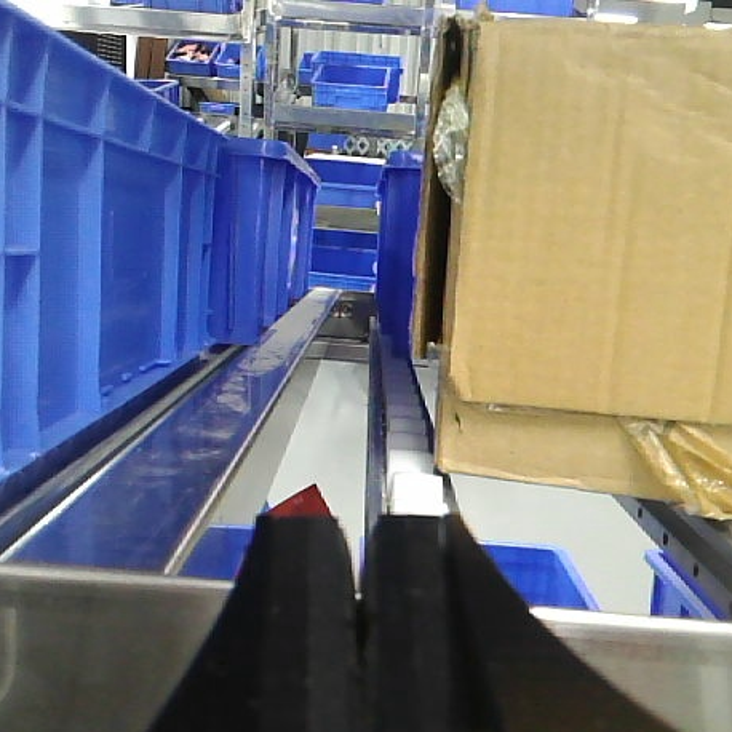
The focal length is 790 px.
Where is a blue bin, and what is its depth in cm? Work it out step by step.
Pixel: (400, 176)
Edge pixels: (390, 337), (402, 152)
Size in the image = sqrt((402 - 390)^2 + (337 - 152)^2) = 185 px
True size: about 15.5 cm
Depth = focal length * true size / size in the image = 790 * 15.5 / 185 = 66.2 cm
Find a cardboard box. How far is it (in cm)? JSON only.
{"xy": [649, 254], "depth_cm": 30.9}
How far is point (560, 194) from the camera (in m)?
0.309
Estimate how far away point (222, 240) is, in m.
0.618
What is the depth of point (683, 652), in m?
0.205
